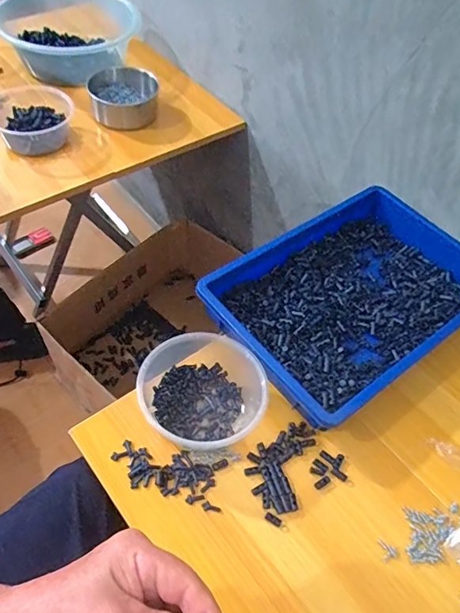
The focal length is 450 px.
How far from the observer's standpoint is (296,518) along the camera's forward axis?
47.5 centimetres

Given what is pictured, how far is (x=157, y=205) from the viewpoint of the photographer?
4.978 ft

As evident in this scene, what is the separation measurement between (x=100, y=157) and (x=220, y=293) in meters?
0.394

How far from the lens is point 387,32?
67.4 centimetres

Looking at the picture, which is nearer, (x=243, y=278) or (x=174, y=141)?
(x=243, y=278)

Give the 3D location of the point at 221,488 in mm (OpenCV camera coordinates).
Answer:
(-10, 205, 486)

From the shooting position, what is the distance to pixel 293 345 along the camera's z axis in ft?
1.963

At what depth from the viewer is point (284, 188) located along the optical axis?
0.953 meters

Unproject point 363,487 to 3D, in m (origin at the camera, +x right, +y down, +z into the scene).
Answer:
(0.151, 0.207, 0.508)

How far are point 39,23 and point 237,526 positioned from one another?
1178mm

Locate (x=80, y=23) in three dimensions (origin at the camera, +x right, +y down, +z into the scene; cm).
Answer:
(-35.3, -65.4, 110.4)

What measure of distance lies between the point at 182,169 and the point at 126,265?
41.9 cm

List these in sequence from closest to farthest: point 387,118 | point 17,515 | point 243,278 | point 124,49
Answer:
point 17,515 < point 243,278 < point 387,118 < point 124,49

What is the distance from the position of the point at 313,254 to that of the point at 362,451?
0.302m

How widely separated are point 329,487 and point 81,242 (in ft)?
3.700

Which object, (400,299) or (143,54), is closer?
(400,299)

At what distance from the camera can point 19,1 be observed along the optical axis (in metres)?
1.032

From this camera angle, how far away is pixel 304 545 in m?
0.459

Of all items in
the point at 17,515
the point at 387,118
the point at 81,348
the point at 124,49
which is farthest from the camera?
the point at 81,348

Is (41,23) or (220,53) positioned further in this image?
(41,23)

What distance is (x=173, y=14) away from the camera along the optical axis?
107.5cm

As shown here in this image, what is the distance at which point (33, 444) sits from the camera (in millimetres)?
1021

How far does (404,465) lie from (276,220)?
0.605 m
